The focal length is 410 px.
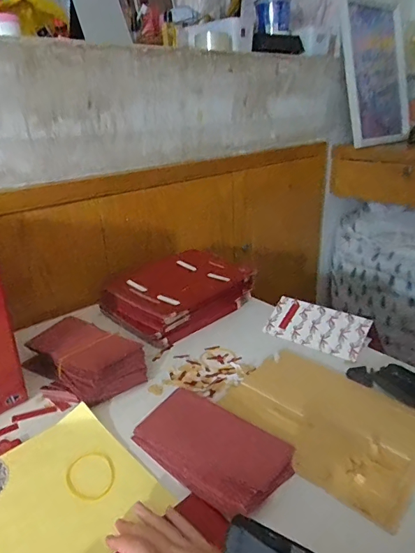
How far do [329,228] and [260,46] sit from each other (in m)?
0.647

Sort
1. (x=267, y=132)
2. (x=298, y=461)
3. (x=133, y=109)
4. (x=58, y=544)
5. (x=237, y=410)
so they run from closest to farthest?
(x=58, y=544) → (x=298, y=461) → (x=237, y=410) → (x=133, y=109) → (x=267, y=132)

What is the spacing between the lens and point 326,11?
4.280 ft

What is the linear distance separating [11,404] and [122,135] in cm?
57.9

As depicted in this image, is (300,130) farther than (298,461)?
Yes

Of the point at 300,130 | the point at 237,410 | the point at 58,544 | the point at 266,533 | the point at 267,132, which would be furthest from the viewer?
the point at 300,130

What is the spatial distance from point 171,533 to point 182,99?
2.867ft

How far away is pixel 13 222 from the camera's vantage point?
757 millimetres

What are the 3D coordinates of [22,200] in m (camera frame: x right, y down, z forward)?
(-0.345, -0.141, 0.760)

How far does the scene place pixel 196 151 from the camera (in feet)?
3.384

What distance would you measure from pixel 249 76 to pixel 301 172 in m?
0.392

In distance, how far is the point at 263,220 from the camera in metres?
1.502

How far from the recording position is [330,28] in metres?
1.262

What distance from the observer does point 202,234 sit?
1.141 meters

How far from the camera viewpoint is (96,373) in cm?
58.9

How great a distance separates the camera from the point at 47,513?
0.439 m

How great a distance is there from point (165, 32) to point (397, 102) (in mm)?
1004

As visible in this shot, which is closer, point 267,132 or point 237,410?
point 237,410

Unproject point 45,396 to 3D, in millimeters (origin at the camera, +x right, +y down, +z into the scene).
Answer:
(-240, 178, 605)

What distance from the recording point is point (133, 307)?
0.768m

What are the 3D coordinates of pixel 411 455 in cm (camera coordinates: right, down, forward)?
(24.1, 21.2, 48.5)

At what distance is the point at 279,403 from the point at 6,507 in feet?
1.155
